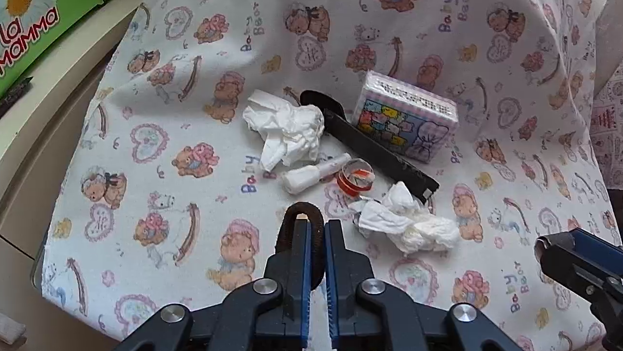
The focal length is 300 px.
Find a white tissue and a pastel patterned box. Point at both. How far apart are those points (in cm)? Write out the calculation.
White tissue: at (292, 130), depth: about 20.6 cm
Pastel patterned box: at (407, 119), depth: about 20.1 cm
Offset in the image plane: about 8.1 cm
Depth offset = 20.6 - 20.1 = 0.5 cm
Straight-line distance = sqrt(offset in the image plane^2 + depth offset^2) = sqrt(8.1^2 + 0.5^2) = 8.1 cm
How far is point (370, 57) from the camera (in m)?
0.226
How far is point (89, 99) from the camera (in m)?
0.264
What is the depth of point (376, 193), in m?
0.208
